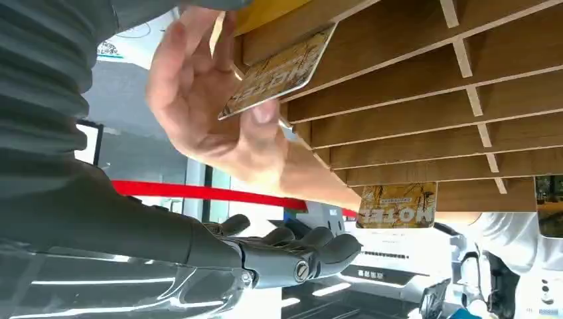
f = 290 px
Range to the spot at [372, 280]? 730.5 cm
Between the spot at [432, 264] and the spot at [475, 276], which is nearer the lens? The spot at [475, 276]
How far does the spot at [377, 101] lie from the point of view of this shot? 13.3 cm
